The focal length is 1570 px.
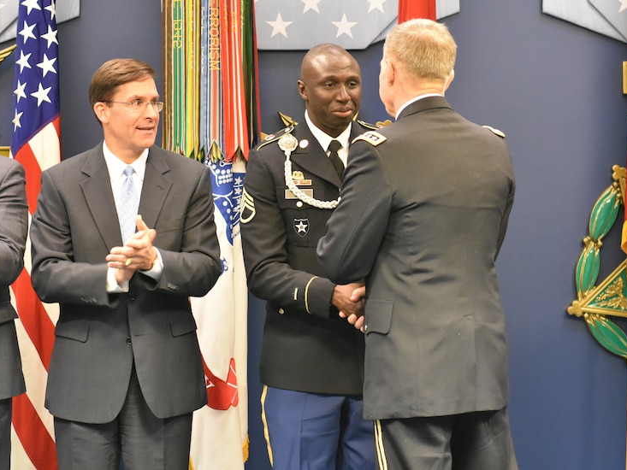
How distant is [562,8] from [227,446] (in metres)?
2.34

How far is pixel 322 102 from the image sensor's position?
489cm

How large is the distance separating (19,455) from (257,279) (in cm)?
211

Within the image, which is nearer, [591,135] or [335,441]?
[335,441]

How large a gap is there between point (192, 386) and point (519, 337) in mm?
2673

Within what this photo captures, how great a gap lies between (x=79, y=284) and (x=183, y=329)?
1.33ft

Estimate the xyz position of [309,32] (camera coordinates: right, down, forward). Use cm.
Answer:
(-2, -87, 679)

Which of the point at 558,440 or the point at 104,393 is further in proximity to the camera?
the point at 558,440

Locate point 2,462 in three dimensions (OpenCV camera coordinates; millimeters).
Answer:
(-955, 701, 4833)

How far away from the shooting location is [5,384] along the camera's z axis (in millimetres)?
4762

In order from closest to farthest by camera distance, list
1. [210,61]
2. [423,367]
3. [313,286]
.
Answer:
1. [423,367]
2. [313,286]
3. [210,61]

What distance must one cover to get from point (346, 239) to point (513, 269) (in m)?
3.21

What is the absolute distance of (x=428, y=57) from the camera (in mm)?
3858

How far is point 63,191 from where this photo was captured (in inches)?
178

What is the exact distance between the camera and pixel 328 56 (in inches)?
195

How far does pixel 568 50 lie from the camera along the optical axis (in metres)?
6.78

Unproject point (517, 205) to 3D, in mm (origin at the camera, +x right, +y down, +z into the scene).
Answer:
(897, -129, 6886)

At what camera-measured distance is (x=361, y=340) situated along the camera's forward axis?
4.64 metres

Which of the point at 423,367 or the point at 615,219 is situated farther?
the point at 615,219

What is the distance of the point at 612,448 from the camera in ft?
22.8

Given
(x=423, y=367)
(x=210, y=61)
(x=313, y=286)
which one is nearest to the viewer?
(x=423, y=367)

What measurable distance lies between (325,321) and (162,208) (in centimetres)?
60

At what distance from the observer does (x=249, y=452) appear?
703cm
